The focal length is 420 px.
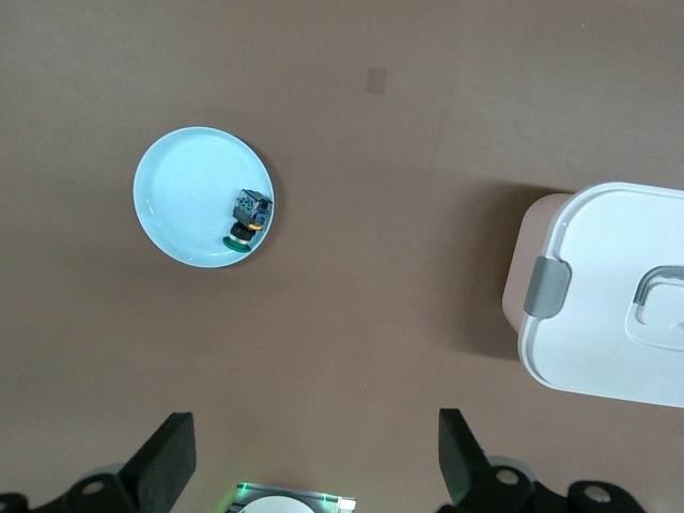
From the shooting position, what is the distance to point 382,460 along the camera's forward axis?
67.0 centimetres

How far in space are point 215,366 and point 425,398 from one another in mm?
327

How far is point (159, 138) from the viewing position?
1.778 feet

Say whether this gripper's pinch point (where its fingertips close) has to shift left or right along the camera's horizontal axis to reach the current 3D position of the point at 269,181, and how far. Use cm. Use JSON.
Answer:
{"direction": "left", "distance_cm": 8.7}

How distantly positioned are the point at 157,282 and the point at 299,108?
1.037ft

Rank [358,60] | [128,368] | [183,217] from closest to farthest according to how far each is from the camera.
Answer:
1. [358,60]
2. [183,217]
3. [128,368]

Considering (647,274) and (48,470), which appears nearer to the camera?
(647,274)

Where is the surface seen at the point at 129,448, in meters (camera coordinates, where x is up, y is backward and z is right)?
(-0.303, -0.665, -0.349)

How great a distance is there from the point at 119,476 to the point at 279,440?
0.598 meters

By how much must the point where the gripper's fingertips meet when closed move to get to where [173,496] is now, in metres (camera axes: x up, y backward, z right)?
(-0.013, 0.033, -0.045)

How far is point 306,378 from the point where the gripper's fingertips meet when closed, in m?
0.485

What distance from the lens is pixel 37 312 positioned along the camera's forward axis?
60.4 centimetres

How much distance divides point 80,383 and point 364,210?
511 mm

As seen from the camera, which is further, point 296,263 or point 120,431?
point 120,431

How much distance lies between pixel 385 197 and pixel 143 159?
31.8 cm

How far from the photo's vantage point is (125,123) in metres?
0.537

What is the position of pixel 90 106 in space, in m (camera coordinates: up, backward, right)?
(0.201, -0.532, -0.330)

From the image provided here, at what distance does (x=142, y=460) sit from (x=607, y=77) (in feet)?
2.087

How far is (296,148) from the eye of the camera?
1.789ft

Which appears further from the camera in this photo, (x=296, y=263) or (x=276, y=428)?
(x=276, y=428)

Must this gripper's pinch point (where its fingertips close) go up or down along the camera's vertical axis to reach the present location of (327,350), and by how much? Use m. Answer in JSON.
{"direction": "down", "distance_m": 0.070}

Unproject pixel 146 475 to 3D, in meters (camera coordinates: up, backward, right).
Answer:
(-0.059, -0.114, -0.055)

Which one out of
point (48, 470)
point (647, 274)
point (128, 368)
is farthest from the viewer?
point (48, 470)

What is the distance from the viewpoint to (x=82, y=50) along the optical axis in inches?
20.28

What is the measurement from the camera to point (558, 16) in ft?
1.660

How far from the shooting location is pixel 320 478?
26.76 inches

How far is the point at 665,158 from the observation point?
0.549 metres
